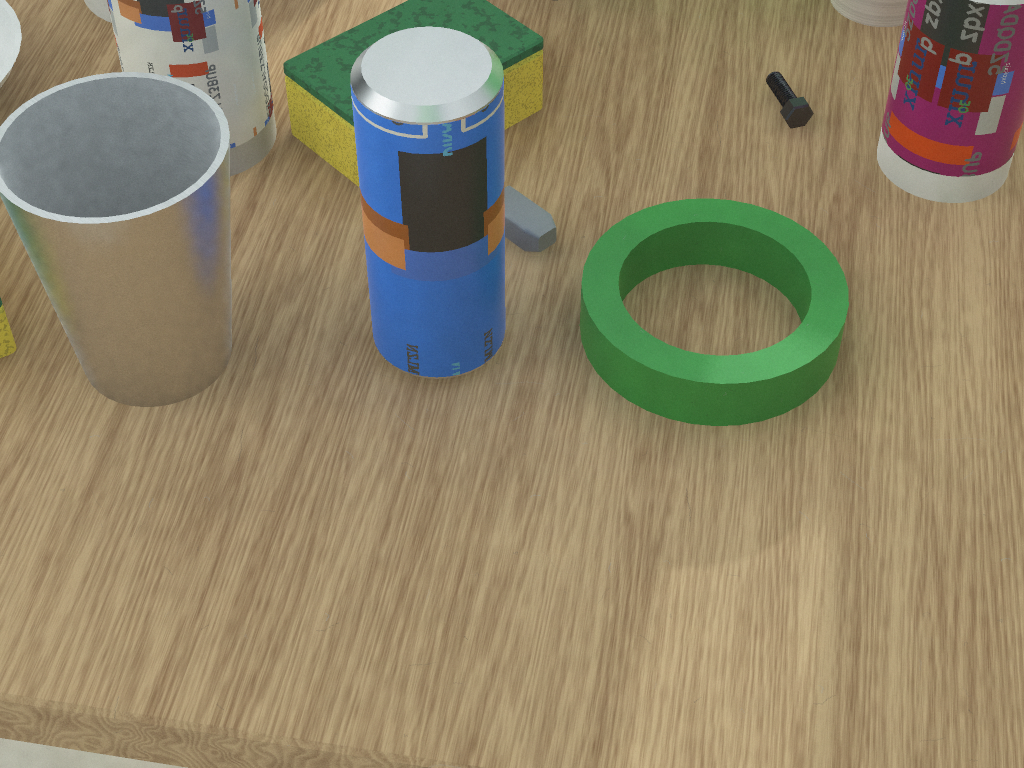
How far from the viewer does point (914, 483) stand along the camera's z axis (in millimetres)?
609

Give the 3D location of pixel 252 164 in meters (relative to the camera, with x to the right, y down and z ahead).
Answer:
(-0.116, -0.098, 0.732)

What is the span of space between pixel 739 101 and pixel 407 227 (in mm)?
244

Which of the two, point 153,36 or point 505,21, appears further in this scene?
point 505,21

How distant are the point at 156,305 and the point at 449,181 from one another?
116 mm

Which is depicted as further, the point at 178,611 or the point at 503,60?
the point at 503,60

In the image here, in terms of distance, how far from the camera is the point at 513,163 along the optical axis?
0.73 metres

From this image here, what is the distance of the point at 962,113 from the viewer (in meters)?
0.68

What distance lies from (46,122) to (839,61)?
38.2cm

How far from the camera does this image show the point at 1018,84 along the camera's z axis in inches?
26.53

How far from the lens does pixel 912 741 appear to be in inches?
21.07

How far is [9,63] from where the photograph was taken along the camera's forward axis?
0.74 metres

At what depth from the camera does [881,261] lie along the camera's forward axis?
69.0 cm

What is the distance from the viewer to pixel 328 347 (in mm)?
656

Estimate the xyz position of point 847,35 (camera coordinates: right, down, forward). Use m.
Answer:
(0.164, -0.170, 0.800)

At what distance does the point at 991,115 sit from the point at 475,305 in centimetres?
23.8

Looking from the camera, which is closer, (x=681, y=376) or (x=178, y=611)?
(x=178, y=611)
